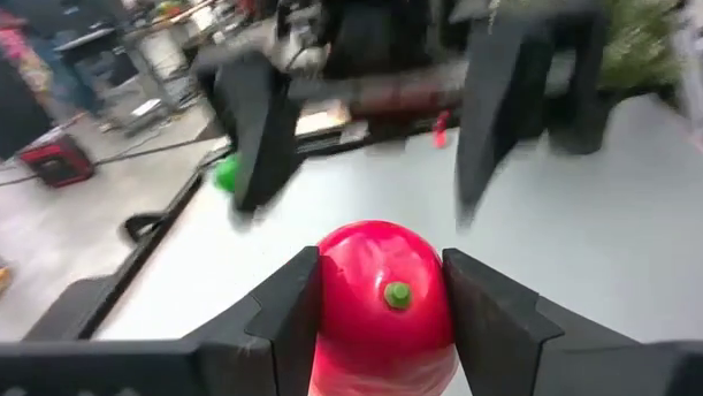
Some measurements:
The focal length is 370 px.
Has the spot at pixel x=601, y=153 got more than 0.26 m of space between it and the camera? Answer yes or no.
Yes.
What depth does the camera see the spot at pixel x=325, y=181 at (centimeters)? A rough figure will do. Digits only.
59
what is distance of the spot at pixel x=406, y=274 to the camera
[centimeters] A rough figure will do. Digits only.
9
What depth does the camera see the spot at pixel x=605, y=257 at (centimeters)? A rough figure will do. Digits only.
35
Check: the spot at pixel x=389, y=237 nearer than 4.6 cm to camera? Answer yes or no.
No.
